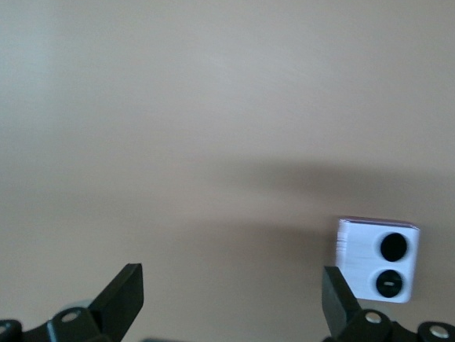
the phone at pixel column 379, row 260 horizontal side vs hand:
right
end effector to the phone at pixel column 379, row 260 axial:
140 mm
